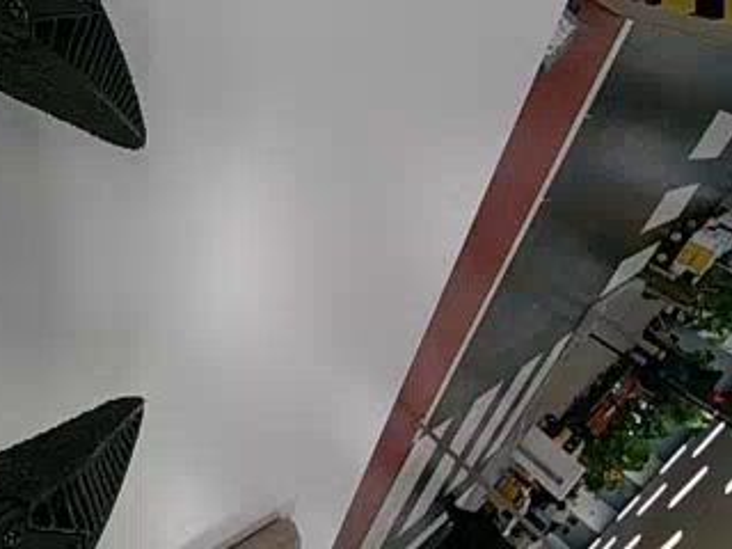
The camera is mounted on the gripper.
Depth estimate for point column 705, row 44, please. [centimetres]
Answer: ~367.4 centimetres
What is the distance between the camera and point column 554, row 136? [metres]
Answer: ~2.606 metres
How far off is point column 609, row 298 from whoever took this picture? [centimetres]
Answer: ~646.8 centimetres
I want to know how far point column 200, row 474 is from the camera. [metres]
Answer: ~0.379 metres
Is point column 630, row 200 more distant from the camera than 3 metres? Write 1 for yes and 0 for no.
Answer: 1
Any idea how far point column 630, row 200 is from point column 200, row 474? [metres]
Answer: ~5.009 metres
